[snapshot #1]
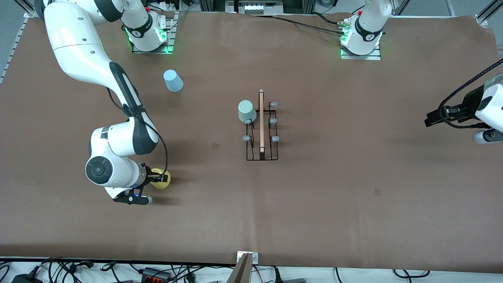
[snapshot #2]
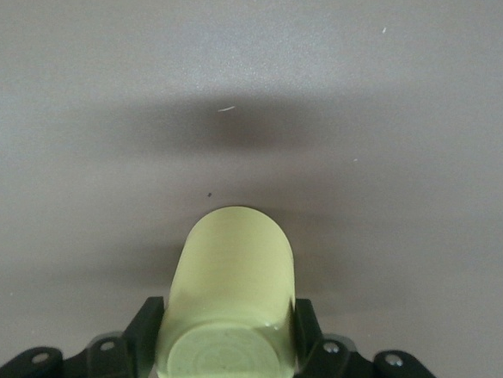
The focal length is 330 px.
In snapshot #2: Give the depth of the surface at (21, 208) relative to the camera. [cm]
approximately 20.0 cm
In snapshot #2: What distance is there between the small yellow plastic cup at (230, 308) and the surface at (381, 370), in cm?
approximately 5.4 cm
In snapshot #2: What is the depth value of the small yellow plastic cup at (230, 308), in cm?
approximately 12.2 cm
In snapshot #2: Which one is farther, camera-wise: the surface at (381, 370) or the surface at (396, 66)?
the surface at (396, 66)
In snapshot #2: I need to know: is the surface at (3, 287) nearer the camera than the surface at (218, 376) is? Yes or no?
no
